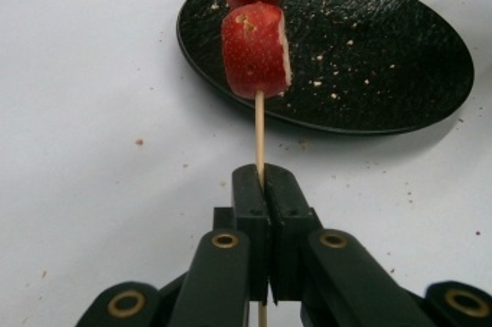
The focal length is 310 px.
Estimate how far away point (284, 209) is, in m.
0.080
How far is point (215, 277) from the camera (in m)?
0.060
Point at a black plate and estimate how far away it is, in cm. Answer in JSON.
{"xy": [383, 62], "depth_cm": 22.7}
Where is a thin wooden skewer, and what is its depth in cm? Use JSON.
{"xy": [258, 97], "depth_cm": 10.5}
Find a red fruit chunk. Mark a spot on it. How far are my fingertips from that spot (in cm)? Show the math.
Where the fingertips would meet: pixel (253, 193), depth ≈ 11.4 cm
Red fruit chunk: pixel (254, 43), depth ≈ 9.5 cm
Forward = object depth − fingertip depth = 9.5 − 11.4 = -1.9 cm
Right of the fingertips ≈ -0.1 cm
Down from the fingertips ≈ -4.7 cm
Distance = √(forward² + right² + down²) = √((-1.9)² + (-0.1)² + (-4.7)²) = 5.1 cm
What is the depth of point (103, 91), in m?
0.207
